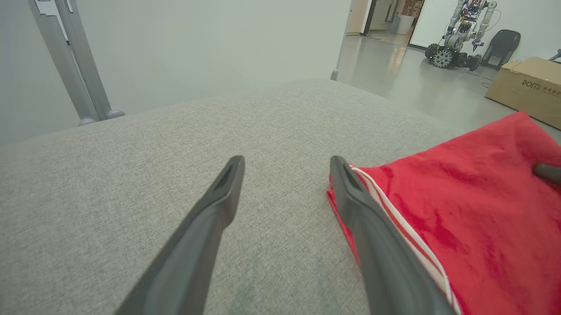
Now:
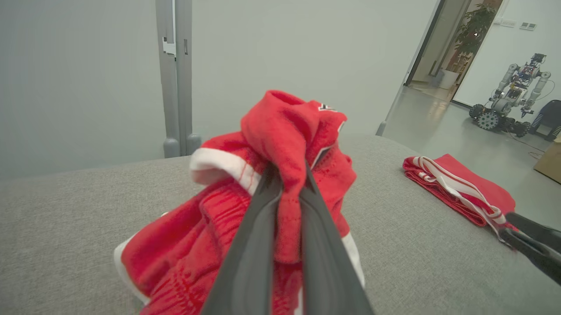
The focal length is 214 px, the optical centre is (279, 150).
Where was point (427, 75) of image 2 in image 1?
[384, 22]
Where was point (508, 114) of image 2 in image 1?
[461, 50]
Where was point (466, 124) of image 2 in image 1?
[424, 65]
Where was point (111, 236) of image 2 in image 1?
out of view
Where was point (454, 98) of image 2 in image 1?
[410, 41]
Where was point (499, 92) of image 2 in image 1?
[451, 28]
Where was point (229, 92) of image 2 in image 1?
[143, 53]
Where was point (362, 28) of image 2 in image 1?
out of view
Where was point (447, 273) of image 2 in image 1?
hidden
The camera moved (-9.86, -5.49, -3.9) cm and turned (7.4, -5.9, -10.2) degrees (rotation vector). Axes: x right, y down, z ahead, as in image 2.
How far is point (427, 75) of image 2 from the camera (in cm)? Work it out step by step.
Same point in image 1: (384, 22)
Lens distortion: small
With the camera's turn undone = (384, 22) rotated by (-7.4, 5.9, 10.2) degrees = (424, 72)
Parallax in x = 424 − 427 = -3 px, too small to triangulate
Depth by eye ≈ 380.0 cm
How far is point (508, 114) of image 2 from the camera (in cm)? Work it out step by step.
Same point in image 1: (461, 50)
Lens distortion: too large to triangulate
Depth by eye ≈ 255.2 cm
